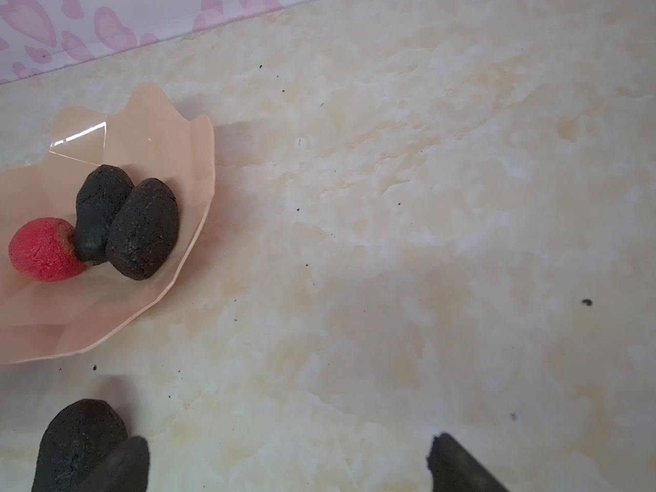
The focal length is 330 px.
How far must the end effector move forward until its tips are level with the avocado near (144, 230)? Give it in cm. 19.4 centimeters
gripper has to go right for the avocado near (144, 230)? No
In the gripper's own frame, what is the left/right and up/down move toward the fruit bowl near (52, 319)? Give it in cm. 19.9 centimeters left and 8.0 centimeters down
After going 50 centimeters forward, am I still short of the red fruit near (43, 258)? No
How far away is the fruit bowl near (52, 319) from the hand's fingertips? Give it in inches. 10.9 inches
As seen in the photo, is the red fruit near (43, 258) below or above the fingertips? Above
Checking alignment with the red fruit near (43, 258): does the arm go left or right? Left
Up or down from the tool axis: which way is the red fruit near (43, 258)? Down
